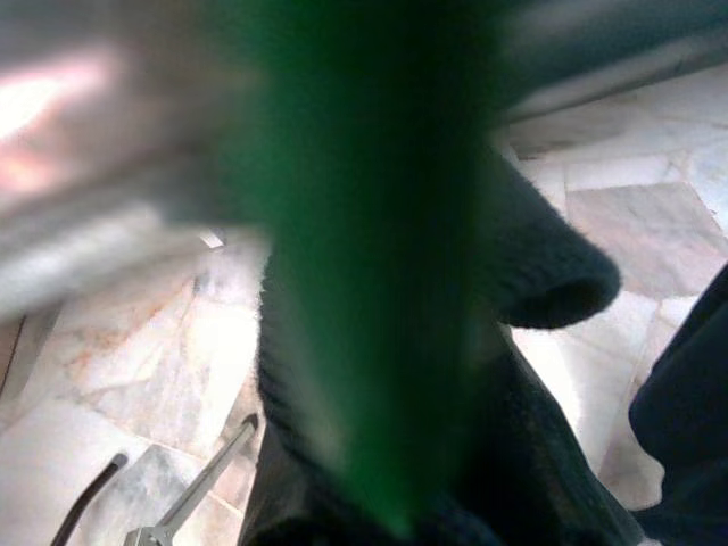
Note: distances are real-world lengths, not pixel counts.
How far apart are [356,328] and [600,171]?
1017mm

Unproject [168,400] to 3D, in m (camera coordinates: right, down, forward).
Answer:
(-0.393, 0.244, 0.909)

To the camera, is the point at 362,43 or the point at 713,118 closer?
the point at 362,43

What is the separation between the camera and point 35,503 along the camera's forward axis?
0.871m

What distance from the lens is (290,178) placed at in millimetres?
84

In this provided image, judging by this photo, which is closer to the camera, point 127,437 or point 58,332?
point 127,437

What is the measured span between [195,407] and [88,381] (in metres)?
0.287

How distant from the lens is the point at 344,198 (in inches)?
2.99

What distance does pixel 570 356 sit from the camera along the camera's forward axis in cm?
77.5

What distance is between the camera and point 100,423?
92.2 cm

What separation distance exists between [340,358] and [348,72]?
5.6 cm

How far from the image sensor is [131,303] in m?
1.060

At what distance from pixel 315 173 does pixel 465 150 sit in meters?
0.026

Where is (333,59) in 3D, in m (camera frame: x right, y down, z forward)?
(-0.006, -0.043, 0.088)

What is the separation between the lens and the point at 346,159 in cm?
7.8

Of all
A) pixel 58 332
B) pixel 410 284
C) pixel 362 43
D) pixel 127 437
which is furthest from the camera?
pixel 58 332

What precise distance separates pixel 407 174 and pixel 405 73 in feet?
0.077

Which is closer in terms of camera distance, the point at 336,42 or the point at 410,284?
the point at 410,284

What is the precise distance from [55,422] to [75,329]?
219 mm

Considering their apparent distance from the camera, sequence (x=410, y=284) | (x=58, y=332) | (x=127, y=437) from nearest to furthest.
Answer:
(x=410, y=284) → (x=127, y=437) → (x=58, y=332)

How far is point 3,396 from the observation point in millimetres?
1021

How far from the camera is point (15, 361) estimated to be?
1.064m

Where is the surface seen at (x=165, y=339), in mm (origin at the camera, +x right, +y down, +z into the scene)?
(-433, 131, 984)
